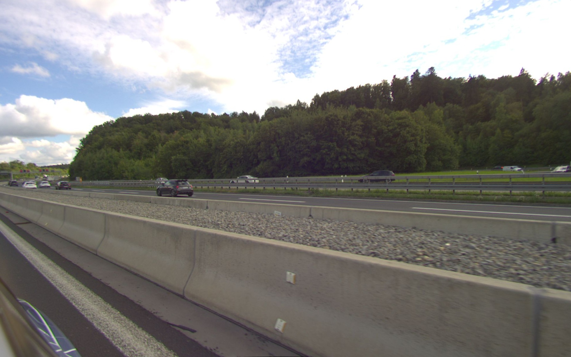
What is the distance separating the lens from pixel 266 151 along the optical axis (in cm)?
6757

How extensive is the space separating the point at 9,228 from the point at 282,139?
58.1m

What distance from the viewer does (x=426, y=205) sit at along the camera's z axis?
48.1ft

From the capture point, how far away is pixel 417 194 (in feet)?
61.7

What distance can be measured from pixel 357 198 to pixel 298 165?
46.2m

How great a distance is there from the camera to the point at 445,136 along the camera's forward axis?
74730 mm

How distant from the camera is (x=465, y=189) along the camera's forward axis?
54.9 feet

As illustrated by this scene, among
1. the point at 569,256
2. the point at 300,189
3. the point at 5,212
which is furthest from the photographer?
the point at 300,189

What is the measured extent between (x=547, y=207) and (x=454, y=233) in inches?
511

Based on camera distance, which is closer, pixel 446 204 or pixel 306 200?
pixel 446 204

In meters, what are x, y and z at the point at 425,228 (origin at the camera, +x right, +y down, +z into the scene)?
(2.08, 0.72, 4.29)

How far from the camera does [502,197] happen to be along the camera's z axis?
15331mm

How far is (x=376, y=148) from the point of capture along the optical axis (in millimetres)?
62950

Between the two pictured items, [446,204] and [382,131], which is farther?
[382,131]

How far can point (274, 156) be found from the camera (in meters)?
64.8

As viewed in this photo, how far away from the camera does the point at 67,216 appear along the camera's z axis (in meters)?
8.40

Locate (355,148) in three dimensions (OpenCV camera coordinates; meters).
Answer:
(15.74, -6.02, 63.04)

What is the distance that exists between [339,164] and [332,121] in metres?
9.70

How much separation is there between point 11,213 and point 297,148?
5188 centimetres

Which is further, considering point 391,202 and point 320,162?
point 320,162

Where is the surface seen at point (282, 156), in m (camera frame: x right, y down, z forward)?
(0.31, -4.46, 66.38)

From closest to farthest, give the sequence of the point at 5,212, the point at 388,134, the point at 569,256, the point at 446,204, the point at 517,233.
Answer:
the point at 569,256
the point at 517,233
the point at 446,204
the point at 5,212
the point at 388,134

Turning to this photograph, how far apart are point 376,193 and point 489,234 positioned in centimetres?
1655
